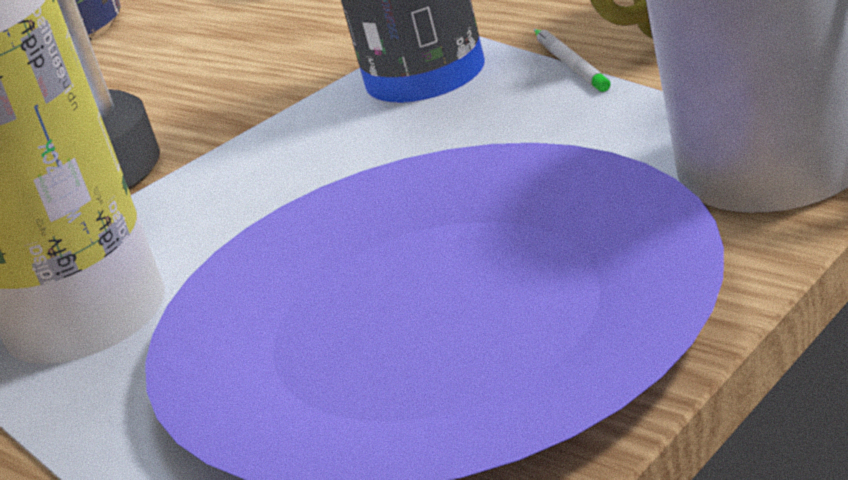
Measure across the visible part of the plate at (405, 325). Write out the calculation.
Actual size ≈ 23.4 cm
Edge pixels: (151, 402), (718, 232)
Size in the image = √((718 - 151)² + (402 - 232)²) = 592 px
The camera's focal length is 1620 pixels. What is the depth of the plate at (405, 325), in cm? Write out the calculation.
Distance from the camera = focal length · actual size / size in the image = 1620 · 23.4 / 592 = 64.0 cm
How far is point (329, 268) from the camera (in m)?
0.710
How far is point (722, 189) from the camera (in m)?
0.679
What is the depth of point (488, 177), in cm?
73.1
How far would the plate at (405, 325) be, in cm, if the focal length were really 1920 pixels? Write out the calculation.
Distance from the camera = focal length · actual size / size in the image = 1920 · 23.4 / 592 = 75.9 cm
